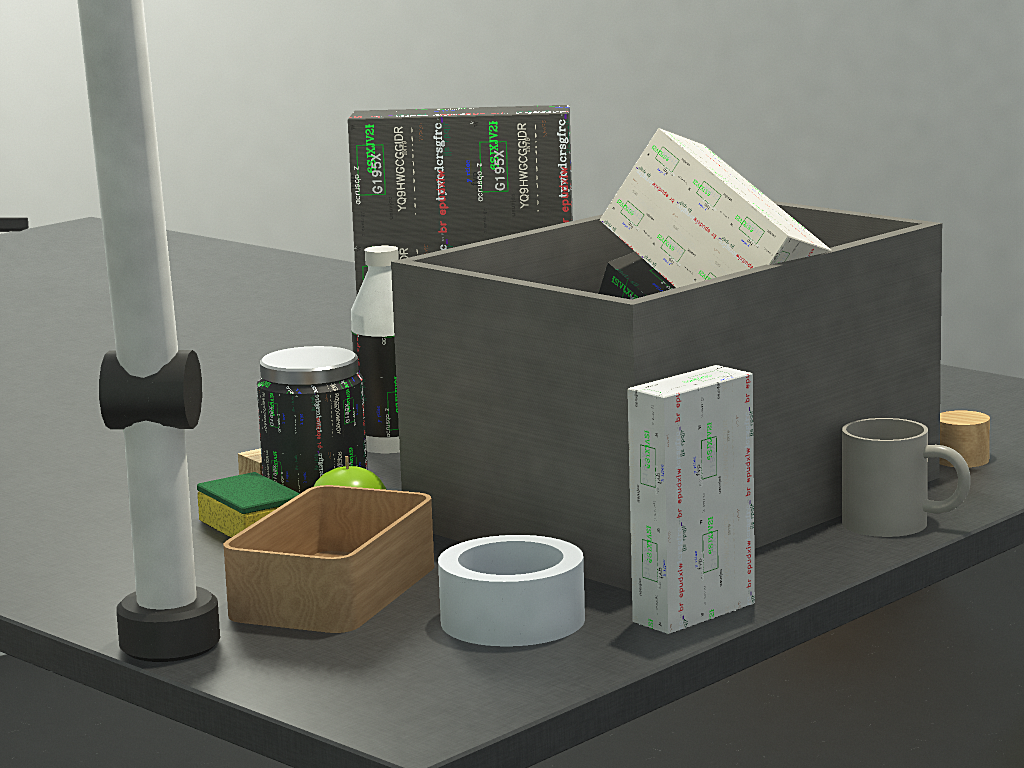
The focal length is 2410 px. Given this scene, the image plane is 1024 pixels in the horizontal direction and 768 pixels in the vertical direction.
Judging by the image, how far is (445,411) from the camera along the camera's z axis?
6.246 ft

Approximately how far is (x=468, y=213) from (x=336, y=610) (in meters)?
0.58

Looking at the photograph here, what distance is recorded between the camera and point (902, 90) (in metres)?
5.28

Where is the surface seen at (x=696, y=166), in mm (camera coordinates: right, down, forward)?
(146, -172, 1908)

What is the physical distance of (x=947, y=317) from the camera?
5.49 m

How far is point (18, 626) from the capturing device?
1772 millimetres

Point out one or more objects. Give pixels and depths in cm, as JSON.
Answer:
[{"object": "jar", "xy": [310, 414], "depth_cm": 198.3}, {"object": "mug", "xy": [892, 477], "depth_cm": 188.5}]

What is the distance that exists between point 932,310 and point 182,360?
2.220 ft

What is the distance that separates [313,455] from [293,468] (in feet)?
0.07

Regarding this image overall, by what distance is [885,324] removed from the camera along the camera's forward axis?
1.96 m

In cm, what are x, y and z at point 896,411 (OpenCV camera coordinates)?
(31.7, 2.3, 198.7)

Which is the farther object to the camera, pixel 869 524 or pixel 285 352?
pixel 285 352

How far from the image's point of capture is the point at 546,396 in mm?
1818

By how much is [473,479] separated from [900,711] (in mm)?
2142

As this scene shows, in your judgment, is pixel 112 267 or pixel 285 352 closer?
pixel 112 267

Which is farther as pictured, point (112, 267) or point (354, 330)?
point (354, 330)

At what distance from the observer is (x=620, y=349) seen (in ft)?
5.75

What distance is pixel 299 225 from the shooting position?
445.7 cm
